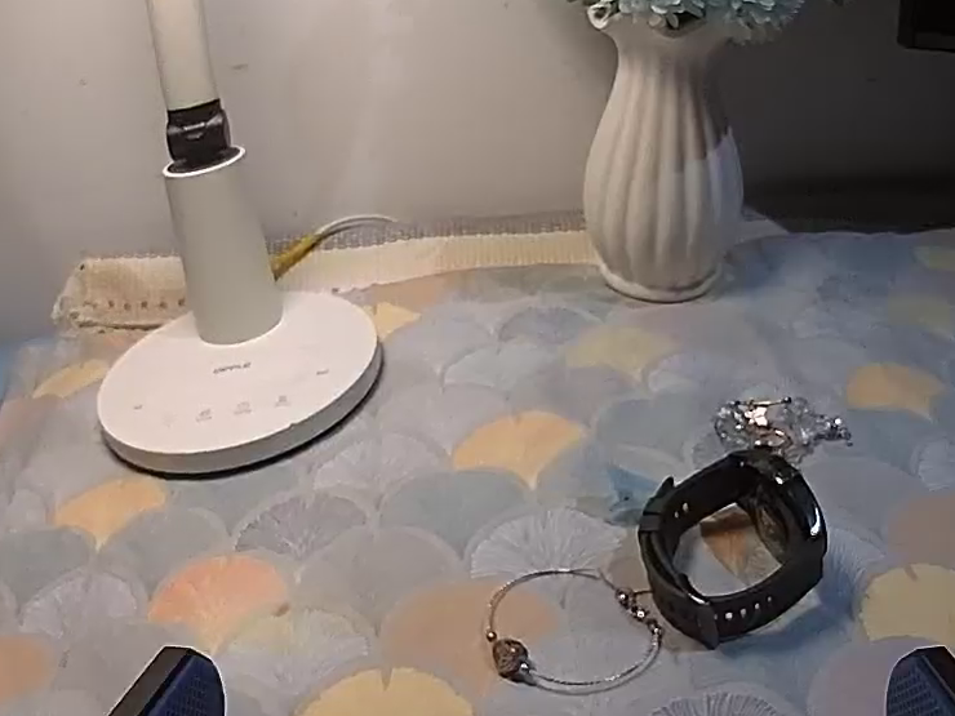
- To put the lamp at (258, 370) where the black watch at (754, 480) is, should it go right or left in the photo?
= right
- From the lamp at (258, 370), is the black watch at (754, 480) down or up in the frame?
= down
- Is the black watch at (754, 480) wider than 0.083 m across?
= No.
